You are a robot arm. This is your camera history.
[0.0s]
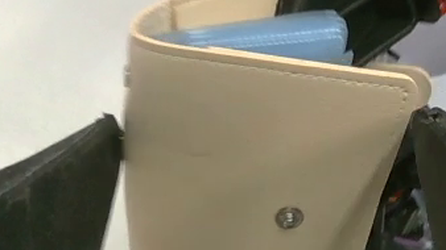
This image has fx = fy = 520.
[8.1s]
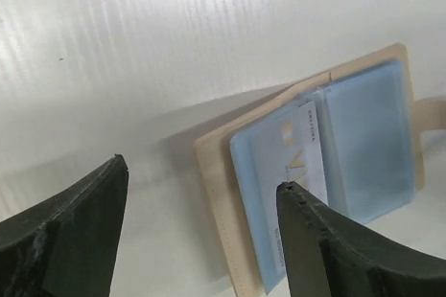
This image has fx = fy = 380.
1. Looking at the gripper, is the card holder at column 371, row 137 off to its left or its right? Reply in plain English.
The card holder at column 371, row 137 lies to the gripper's right.
